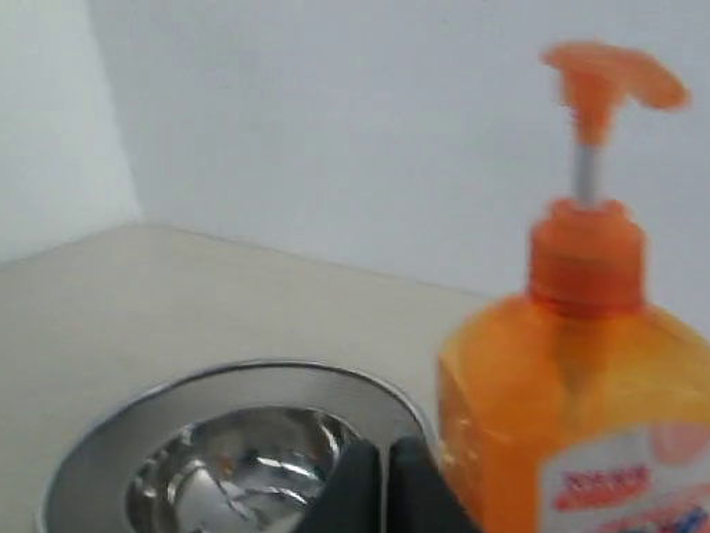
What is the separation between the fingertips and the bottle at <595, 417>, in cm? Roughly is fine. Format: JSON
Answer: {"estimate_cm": 10}
